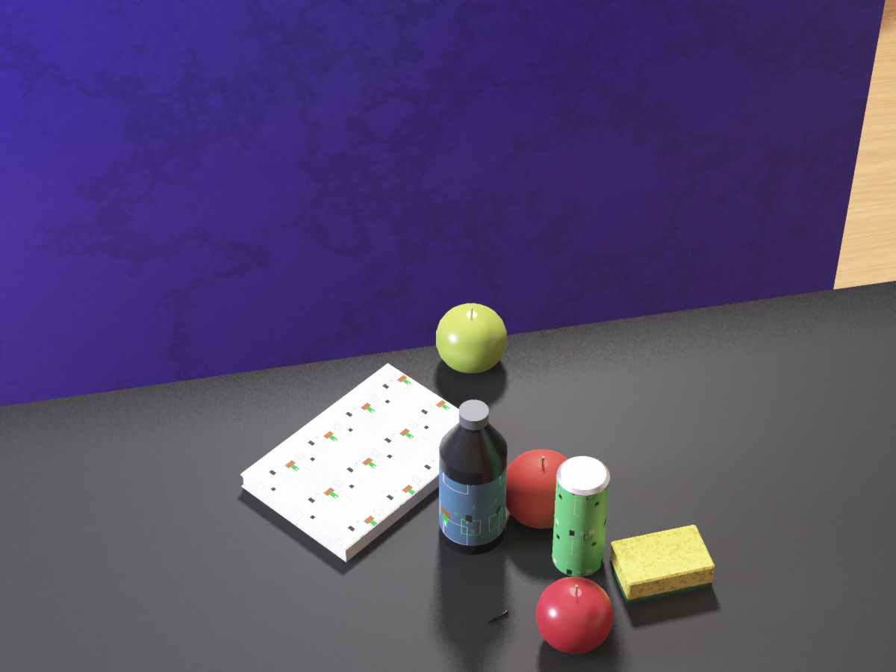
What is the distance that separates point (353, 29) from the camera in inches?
93.37

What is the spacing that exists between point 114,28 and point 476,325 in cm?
53.4

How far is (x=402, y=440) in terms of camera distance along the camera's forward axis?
221.2 cm

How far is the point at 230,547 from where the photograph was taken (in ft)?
6.976

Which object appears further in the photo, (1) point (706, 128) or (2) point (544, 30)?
(1) point (706, 128)

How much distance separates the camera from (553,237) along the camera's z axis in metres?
2.661

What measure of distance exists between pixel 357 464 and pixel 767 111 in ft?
2.537

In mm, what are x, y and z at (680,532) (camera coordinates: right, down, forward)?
(241, 204, 2099)

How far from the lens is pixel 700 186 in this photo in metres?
2.651

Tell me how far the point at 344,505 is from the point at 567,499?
0.856 feet

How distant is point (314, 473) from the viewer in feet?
7.138

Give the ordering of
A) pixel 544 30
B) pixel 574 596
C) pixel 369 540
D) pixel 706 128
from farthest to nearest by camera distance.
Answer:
pixel 706 128 > pixel 544 30 > pixel 369 540 > pixel 574 596

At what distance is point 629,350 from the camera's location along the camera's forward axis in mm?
2343

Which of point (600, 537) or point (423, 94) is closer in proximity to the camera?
point (600, 537)

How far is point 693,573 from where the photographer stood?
2064mm

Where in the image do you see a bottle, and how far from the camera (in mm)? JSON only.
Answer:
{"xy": [473, 482], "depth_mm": 2042}

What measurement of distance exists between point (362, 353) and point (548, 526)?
0.676m

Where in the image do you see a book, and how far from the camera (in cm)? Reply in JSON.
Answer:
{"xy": [358, 462], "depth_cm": 218.8}

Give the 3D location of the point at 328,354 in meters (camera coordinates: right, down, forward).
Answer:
(-0.160, 0.025, 2.723)
